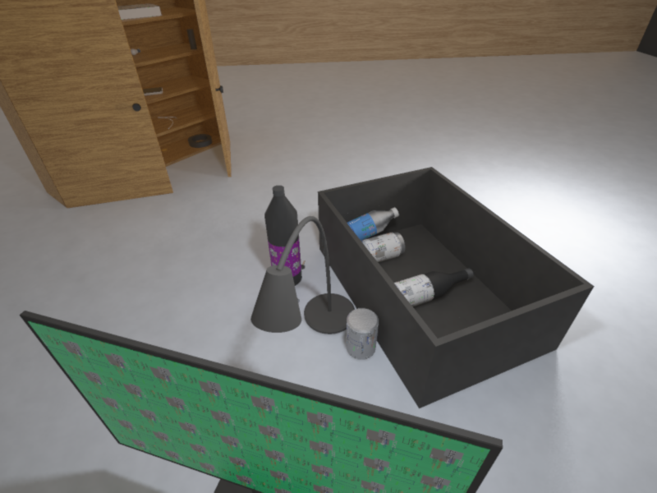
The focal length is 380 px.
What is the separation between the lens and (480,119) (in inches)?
85.20

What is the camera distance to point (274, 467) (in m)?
0.524

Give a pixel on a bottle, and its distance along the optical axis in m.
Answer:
(282, 230), 0.995 m

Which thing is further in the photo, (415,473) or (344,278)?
(344,278)

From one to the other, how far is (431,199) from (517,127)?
1.154 meters

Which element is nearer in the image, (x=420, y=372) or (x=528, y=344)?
(x=420, y=372)

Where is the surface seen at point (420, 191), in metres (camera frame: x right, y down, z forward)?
(0.305, -0.182, 1.272)

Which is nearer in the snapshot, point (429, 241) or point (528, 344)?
point (528, 344)

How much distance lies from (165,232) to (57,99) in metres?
0.545

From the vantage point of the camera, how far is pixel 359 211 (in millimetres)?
1220

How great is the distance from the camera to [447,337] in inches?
27.96

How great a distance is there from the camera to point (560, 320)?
849mm

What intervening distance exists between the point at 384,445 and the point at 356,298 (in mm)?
651

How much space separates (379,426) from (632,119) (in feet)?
8.467

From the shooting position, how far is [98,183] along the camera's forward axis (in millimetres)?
1450

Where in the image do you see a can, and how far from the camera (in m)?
[361,334], 0.865 m

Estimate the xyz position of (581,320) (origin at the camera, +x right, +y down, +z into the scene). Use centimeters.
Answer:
(67.6, 19.7, 102.1)

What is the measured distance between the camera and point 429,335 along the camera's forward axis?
0.713 meters

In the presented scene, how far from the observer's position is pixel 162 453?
2.090 feet

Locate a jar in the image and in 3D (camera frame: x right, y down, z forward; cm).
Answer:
[385, 246], at (17.4, -0.1, 116.1)
